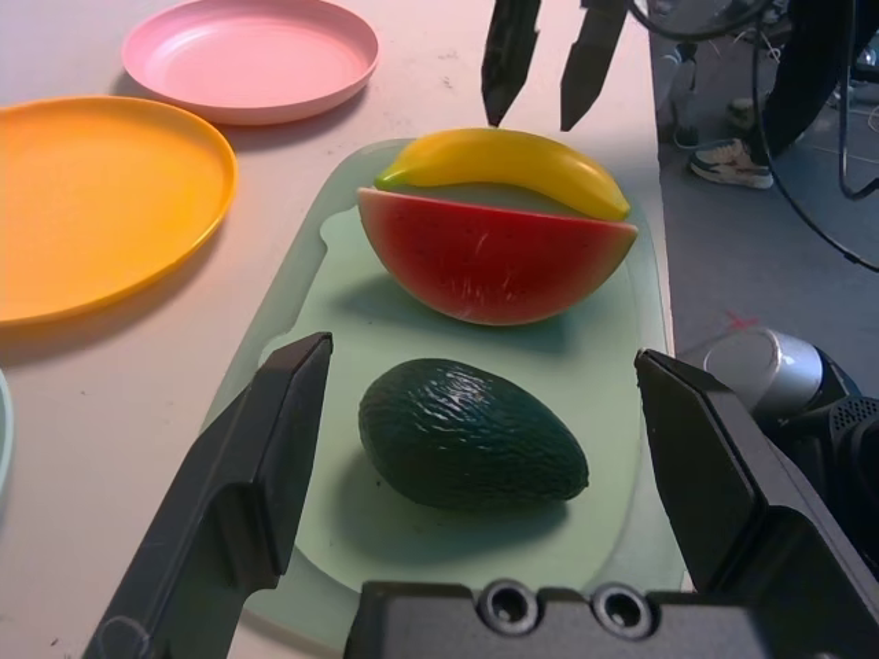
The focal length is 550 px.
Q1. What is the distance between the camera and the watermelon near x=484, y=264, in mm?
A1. 226 mm

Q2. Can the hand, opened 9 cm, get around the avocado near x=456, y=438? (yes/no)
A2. yes

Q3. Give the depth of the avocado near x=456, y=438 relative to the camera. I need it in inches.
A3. 6.6 in

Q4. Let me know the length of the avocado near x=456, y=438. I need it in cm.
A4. 7.3 cm

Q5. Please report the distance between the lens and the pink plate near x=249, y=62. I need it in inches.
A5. 17.1 in

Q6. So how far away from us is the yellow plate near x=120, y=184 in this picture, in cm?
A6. 32.0 cm

